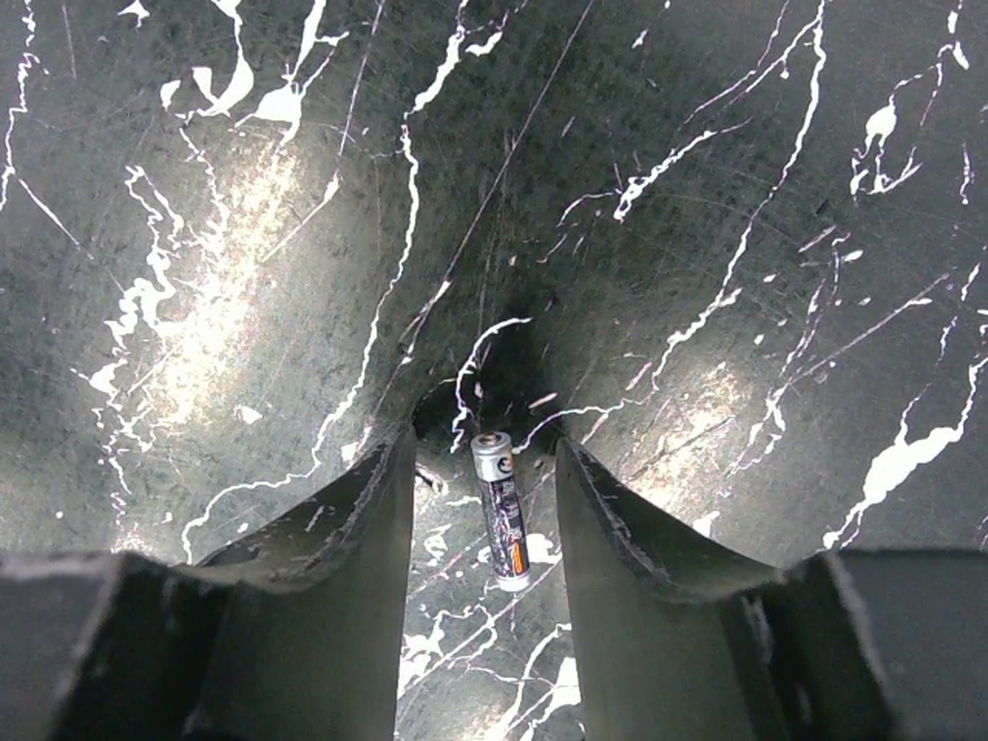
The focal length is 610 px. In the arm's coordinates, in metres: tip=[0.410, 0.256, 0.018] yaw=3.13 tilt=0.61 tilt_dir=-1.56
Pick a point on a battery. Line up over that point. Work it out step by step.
Battery: at (491, 446)
Going straight down, the gripper lands at: (492, 455)
Gap right in the image ~ 0.000 m
Gap up in the image ~ 0.003 m
Image right, in the arm's axes = (cos(yaw), sin(yaw)) = (cos(3.13), sin(3.13)) = (-1.000, 0.012)
Image up, in the arm's axes = (-sin(yaw), cos(yaw)) = (-0.012, -1.000)
Move = gap right * image right + gap up * image up = 0.000 * (-1.000, 0.012) + 0.003 * (-0.012, -1.000) = (0.000, -0.003) m
New position = tip + move = (0.410, 0.256) + (0.000, -0.003) = (0.410, 0.253) m
Distance to move = sqrt(0.000**2 + (-0.003)**2) = 0.003 m
Lined up to begin with (within 0.02 m)? 0.003 < 0.02, so yes
